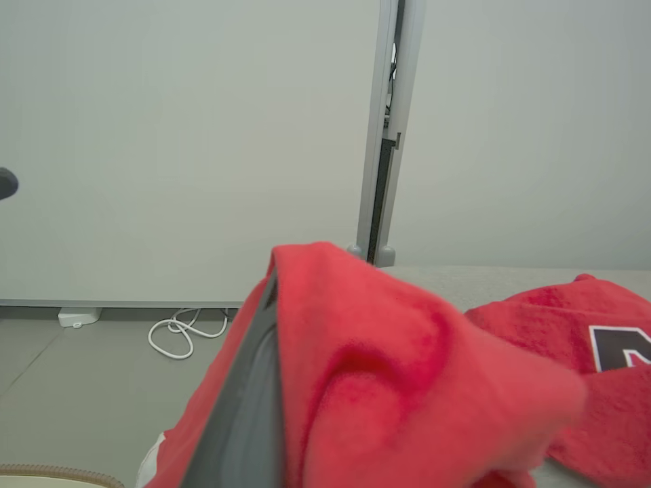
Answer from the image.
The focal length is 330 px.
**Compare the surface at 180,247 with the surface at 595,465: which one is closer to the camera?**
surface at 595,465

**Depth reading at the surface at 95,221 in centimetres? Number only.**
71.3

**Estimate the camera's range to the surface at 151,363. Answer in centimetres. Number only.**
74.4

